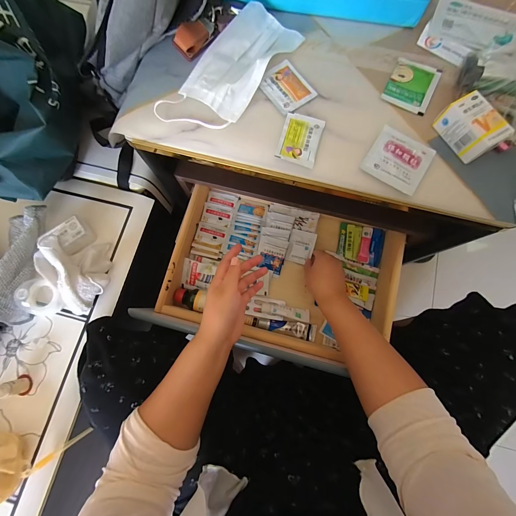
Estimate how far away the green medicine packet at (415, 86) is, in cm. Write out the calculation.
Edge pixels: (420, 63), (401, 108)
Actual size ≈ 6.4 cm
Size in pixels = √((420 − 401)² + (108 − 63)²) = 49 px
Focal length ≈ 260 px
Distance = focal length × actual size / size in pixels = 260 × 6.4 / 49 = 34.0 cm
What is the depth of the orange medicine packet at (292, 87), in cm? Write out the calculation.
Edge pixels: (270, 69), (302, 105)
Actual size ≈ 6.5 cm
Size in pixels = √((302 − 270)² + (105 − 69)²) = 48 px
Distance = focal length × actual size / size in pixels = 260 × 6.5 / 48 = 35.2 cm
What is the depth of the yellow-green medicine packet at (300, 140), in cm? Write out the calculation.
Edge pixels: (307, 116), (293, 163)
Actual size ≈ 6.1 cm
Size in pixels = √((307 − 293)² + (163 − 116)²) = 49 px
Distance = focal length × actual size / size in pixels = 260 × 6.1 / 49 = 32.4 cm
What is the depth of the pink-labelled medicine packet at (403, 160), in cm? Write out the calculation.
Edge pixels: (371, 146), (424, 175)
Actual size ≈ 7.4 cm
Size in pixels = √((424 − 371)² + (175 − 146)²) = 60 px
Distance = focal length × actual size / size in pixels = 260 × 7.4 / 60 = 32.1 cm
